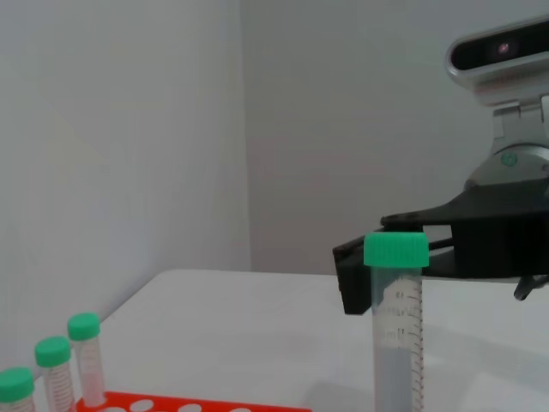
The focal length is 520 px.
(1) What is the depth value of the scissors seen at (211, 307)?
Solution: not in view
(2) From the camera's point of view, which is nearer: the spot at pixel (208, 30) or the spot at pixel (56, 60)?
Solution: the spot at pixel (56, 60)
